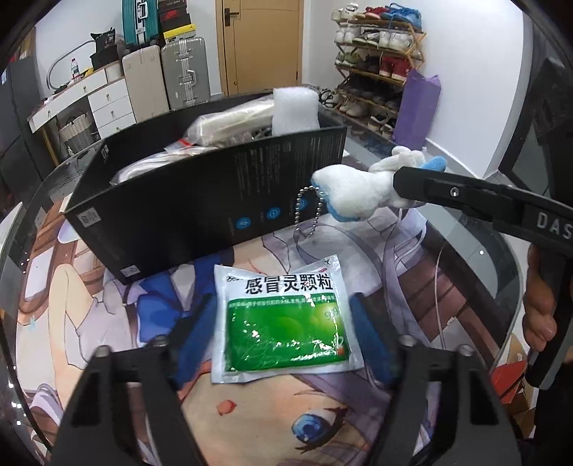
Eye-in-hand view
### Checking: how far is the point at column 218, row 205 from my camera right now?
5 inches

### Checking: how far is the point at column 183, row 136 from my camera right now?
7 inches

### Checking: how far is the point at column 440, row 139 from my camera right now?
44 inches

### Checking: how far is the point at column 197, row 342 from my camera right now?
3 inches

